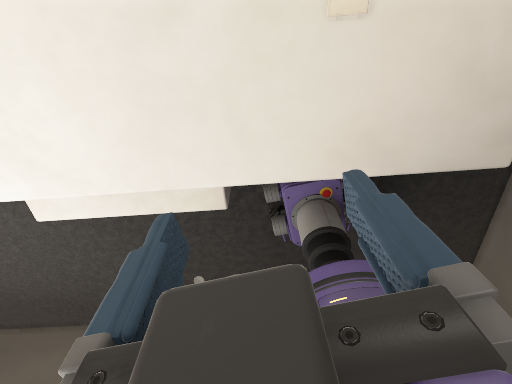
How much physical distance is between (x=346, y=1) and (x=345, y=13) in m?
0.017

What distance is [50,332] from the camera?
206.8 centimetres

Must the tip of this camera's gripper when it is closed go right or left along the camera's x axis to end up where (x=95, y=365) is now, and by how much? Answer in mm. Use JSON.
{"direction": "left", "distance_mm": 44}

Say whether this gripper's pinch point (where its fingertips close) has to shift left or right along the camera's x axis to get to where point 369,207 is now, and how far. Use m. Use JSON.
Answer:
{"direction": "right", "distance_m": 0.044}

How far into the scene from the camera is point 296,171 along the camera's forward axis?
63.6 centimetres

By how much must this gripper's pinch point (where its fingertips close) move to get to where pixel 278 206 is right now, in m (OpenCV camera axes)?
(0.124, 0.070, 1.407)

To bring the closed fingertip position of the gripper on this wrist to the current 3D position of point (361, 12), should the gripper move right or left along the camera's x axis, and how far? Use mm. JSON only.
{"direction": "right", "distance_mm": 180}

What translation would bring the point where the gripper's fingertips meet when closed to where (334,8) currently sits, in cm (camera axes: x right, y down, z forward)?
(13.2, -32.8, 32.0)

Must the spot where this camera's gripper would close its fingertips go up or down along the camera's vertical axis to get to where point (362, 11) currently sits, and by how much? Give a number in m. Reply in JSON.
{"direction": "up", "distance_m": 0.324}

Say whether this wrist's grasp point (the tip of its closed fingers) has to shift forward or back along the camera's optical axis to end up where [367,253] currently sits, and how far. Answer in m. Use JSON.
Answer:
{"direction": "back", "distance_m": 0.033}

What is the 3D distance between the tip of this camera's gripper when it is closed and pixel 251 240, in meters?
1.556

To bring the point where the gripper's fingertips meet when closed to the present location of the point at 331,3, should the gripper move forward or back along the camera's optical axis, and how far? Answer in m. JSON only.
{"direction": "forward", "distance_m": 0.316}

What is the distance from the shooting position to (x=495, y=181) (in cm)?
148.5

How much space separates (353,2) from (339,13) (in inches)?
1.05

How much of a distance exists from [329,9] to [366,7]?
0.207 ft

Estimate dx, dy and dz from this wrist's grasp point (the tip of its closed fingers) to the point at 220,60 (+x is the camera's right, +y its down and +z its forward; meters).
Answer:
(-0.069, -0.259, 0.363)

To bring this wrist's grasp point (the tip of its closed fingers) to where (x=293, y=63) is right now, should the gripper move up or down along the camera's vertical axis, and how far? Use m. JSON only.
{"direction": "up", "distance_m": 0.254}

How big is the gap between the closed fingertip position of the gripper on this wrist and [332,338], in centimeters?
9.9

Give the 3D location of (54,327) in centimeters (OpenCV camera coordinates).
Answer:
(-152.6, 102.6, 210.3)

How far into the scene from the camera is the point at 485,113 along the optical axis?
22.45 inches
